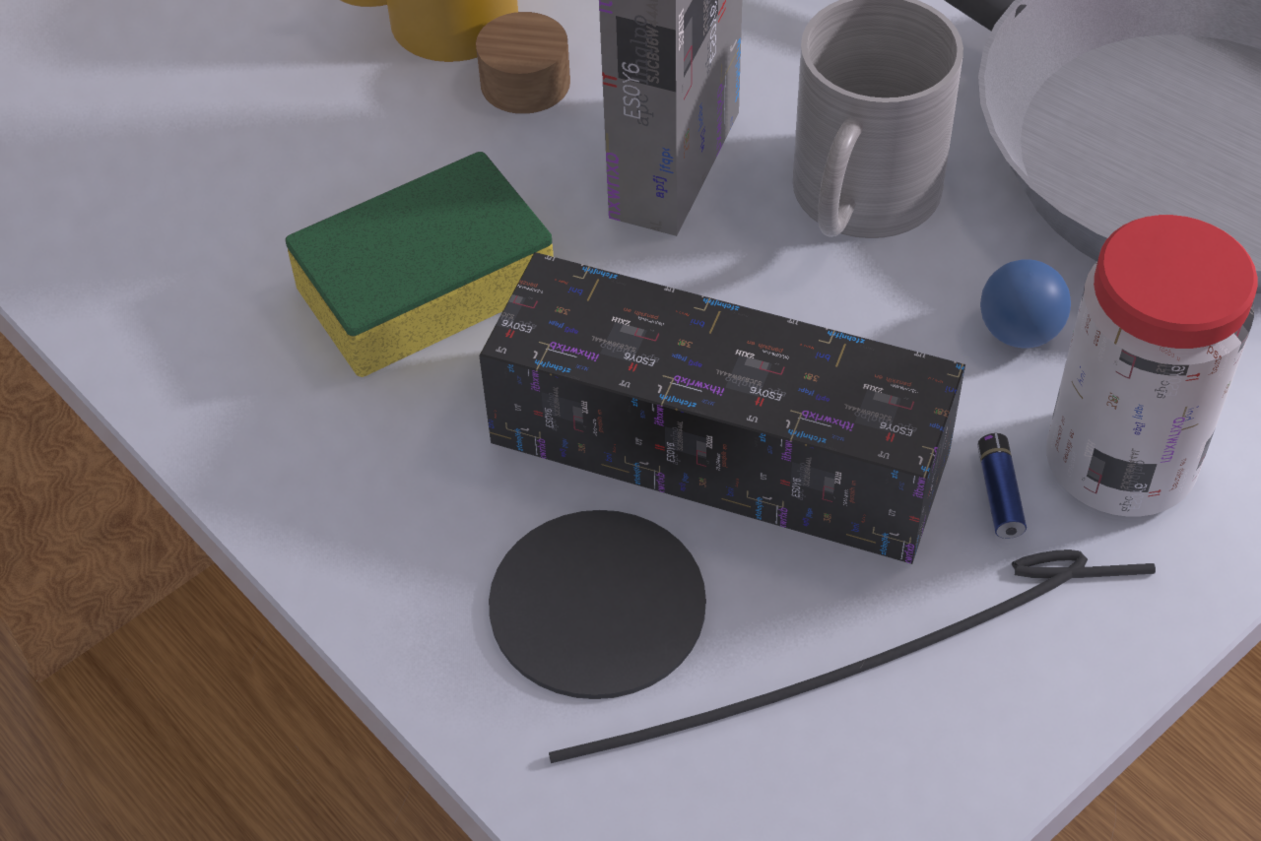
What's the z-distance of the coaster @ column 597, row 604 from the camera? A rough figure will do. Reply in plain English. 0.86m from the camera.
Tell me if the cylinder @ column 523, row 62 is nearer to the camera than 0.7m. No
Say the depth of the ball @ column 1026, row 303. A rough figure will do. Reply in plain English. About 0.91m.
Is the jar @ column 1151, row 363 out past 0.42m from the camera? Yes
